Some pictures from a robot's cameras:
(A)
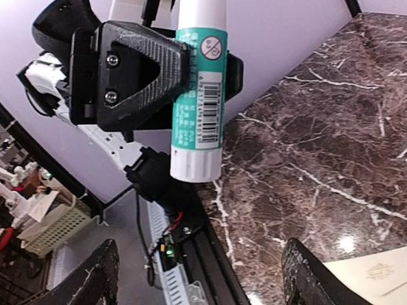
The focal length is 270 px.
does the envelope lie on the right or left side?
right
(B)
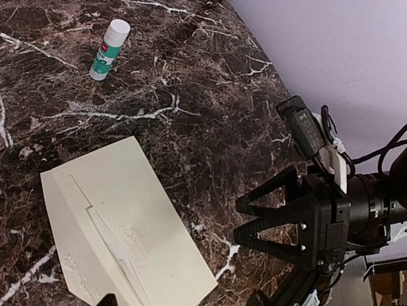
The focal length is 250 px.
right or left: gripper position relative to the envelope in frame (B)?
right
